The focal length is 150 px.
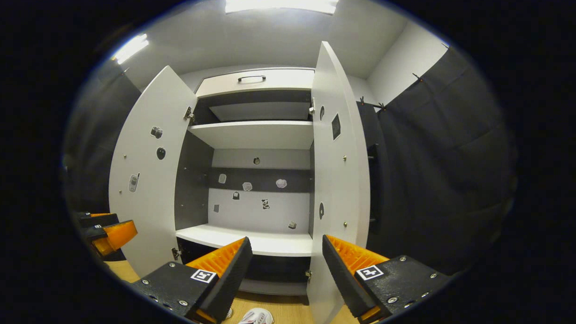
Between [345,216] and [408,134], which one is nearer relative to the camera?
[345,216]

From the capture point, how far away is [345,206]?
7.14 inches

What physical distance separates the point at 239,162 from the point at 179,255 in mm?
559

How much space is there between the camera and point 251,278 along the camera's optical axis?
37.1 centimetres

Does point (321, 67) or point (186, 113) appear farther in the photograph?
point (186, 113)

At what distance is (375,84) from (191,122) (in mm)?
2023

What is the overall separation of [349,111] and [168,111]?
490mm

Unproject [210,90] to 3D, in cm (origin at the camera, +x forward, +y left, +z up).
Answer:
(47.8, 30.8, 33.2)

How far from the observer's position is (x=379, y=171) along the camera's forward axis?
0.604ft

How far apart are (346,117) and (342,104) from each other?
0.102 ft

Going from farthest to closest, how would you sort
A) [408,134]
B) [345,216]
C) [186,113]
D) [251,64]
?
[251,64] > [408,134] > [186,113] > [345,216]

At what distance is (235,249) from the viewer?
0.11m

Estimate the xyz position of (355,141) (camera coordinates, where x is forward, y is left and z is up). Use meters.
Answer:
(0.169, -0.082, 0.029)

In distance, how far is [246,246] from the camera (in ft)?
0.40

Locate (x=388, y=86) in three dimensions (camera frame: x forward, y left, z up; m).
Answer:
(1.192, -1.132, 0.968)

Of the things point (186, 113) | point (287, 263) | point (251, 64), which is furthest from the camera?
point (251, 64)

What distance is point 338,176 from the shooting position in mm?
224

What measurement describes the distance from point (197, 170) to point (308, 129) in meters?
0.49

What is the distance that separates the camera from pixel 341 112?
0.21 metres

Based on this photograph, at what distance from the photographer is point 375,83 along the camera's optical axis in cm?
142.7

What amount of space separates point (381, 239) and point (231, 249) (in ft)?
3.10

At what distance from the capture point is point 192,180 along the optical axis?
1.692ft

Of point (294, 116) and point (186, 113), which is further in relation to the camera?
point (294, 116)
